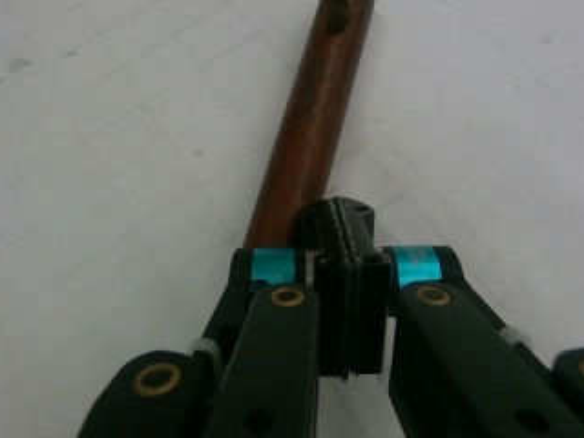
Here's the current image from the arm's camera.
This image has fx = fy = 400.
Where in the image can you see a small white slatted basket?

I can't answer that: there isn't a small white slatted basket in the photo.

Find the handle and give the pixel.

(309, 128)

